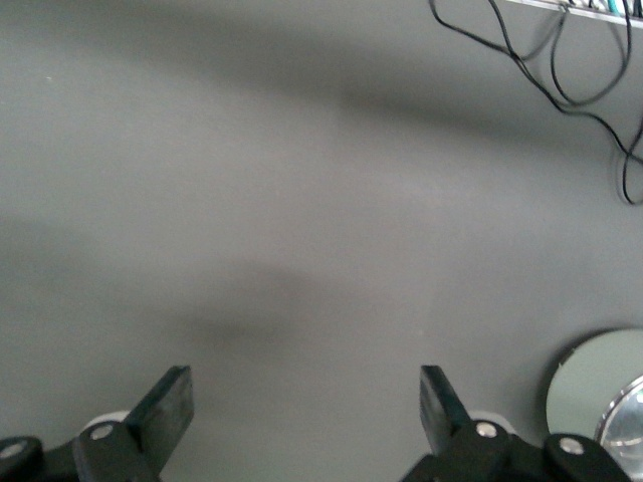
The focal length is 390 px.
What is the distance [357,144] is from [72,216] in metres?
0.460

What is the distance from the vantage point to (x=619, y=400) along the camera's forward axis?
0.467m

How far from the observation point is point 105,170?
600 millimetres

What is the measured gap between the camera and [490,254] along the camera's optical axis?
0.585m

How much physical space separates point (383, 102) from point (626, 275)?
1.466 ft

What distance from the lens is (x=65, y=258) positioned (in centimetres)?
61.6

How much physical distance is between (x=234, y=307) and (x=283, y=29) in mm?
426

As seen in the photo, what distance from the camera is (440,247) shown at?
0.587 m

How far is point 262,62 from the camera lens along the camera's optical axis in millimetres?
574

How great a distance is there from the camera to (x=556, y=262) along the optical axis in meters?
0.581

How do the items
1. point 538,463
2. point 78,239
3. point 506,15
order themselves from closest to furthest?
point 538,463, point 506,15, point 78,239

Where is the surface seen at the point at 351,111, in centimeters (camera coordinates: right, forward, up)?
(4.0, 57.5, 19.3)

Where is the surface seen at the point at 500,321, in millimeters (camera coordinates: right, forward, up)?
(271, 593, -122)

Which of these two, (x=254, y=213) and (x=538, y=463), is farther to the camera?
(x=254, y=213)

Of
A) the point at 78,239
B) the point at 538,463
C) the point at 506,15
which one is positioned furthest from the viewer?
the point at 78,239

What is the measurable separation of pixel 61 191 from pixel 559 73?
0.772 m

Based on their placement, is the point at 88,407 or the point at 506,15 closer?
the point at 506,15

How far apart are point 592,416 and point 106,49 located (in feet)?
2.781

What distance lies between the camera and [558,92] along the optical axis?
55.9cm

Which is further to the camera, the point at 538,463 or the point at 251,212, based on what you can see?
the point at 251,212

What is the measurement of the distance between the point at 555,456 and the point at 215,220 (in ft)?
1.837

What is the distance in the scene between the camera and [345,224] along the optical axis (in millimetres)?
590

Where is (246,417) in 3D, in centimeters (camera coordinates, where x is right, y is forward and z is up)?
(-12.6, 62.6, -28.3)
